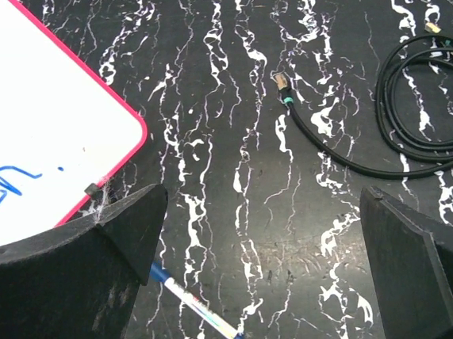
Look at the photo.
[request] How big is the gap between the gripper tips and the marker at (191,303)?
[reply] 0.268 meters
